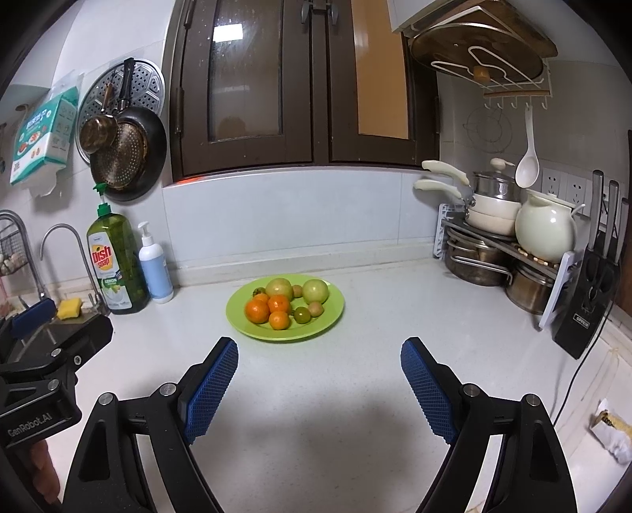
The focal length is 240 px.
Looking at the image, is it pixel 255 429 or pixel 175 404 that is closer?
pixel 175 404

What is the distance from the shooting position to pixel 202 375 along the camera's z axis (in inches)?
3.17

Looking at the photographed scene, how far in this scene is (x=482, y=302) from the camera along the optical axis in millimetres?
453

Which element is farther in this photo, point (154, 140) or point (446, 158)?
point (446, 158)

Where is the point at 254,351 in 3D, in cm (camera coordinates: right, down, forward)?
(-10.1, 12.5, 35.7)

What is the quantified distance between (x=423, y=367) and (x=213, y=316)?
17.00 inches

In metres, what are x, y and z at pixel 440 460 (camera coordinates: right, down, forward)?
(0.131, 0.205, 0.178)

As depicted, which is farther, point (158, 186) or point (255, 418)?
point (158, 186)

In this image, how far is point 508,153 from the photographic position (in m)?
0.445

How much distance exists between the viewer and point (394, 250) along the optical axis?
644mm

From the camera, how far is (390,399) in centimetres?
26.9

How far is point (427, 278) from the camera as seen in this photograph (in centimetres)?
57.1

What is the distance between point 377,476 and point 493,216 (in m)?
0.564

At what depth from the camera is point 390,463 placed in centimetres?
18.7

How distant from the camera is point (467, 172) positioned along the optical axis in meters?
0.584

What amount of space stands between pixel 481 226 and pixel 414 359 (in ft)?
1.793

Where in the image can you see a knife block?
[585, 312]

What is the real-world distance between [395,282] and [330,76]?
22.01 inches
